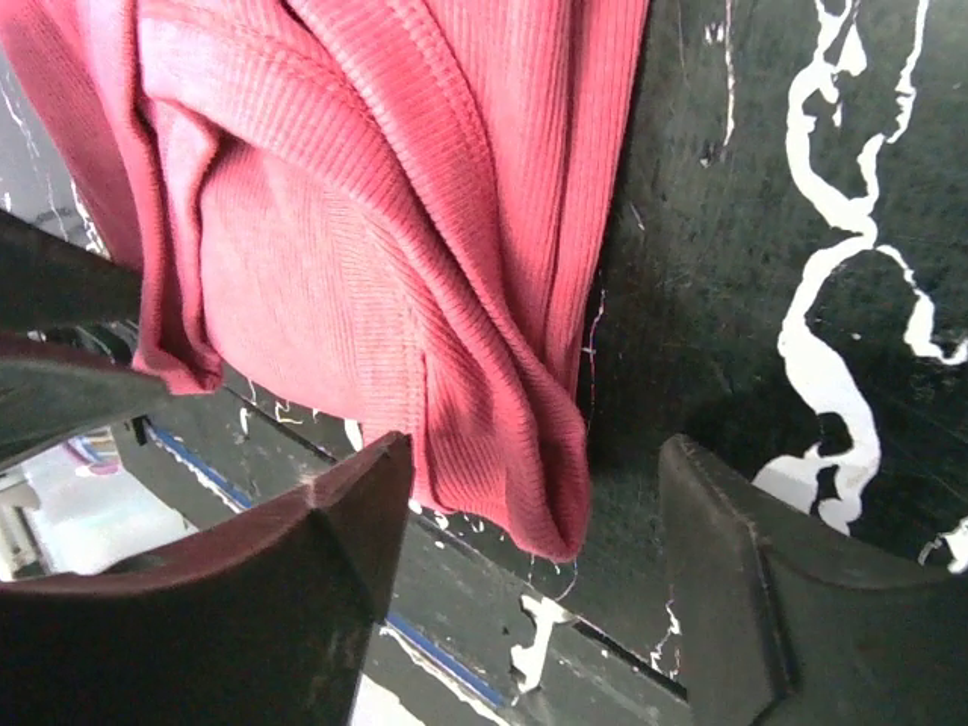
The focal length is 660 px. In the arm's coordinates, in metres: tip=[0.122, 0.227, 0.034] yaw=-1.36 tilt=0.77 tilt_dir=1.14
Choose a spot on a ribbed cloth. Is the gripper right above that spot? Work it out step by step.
Ribbed cloth: pixel (341, 158)
Going straight down, the gripper lands at: (532, 447)
Offset right in the image: about -0.026 m
Offset up in the image: about 0.064 m
Image right, in the arm's axes = (cos(yaw), sin(yaw)) = (cos(-1.36), sin(-1.36)) = (0.209, -0.978)
Image up, in the arm's axes = (-sin(yaw), cos(yaw)) = (0.978, 0.209)
Move = offset right * image right + offset up * image up = -0.026 * (0.209, -0.978) + 0.064 * (0.978, 0.209) = (0.057, 0.039) m
Goal = tip + move = (0.122, 0.227) + (0.057, 0.039) = (0.179, 0.266) m
Length of the move = sqrt(0.057^2 + 0.039^2) = 0.069 m
Lined up (within 0.02 m)? 0.069 >= 0.02, so no
